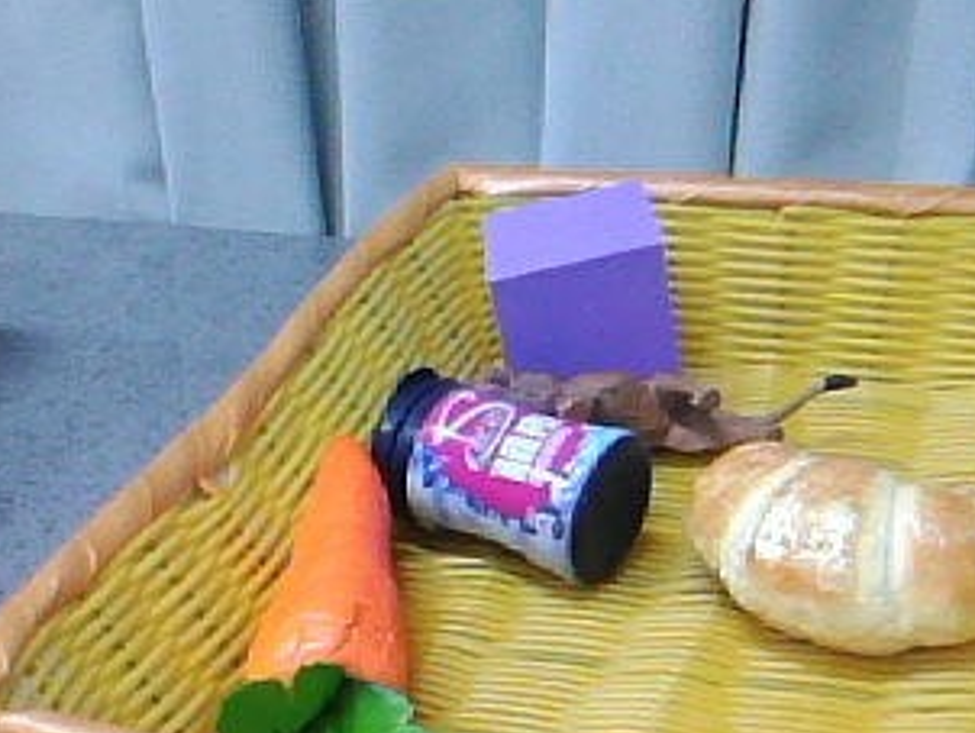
Sweeping a ruler's edge bottom-to-top across the picture, which object does it meet first, the croissant or the purple block at (579, 263)?
the croissant
If this photo were rotated 90 degrees clockwise, would the croissant be above or below the purple block at (579, 263)?
below
If the wrist camera were rolled a full turn about its viewing axis before the shot, which side of the purple block at (579, 263) would the croissant appear on, left or right?
right
For someone looking through this camera's viewfinder, is the carrot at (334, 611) on their right or left?
left
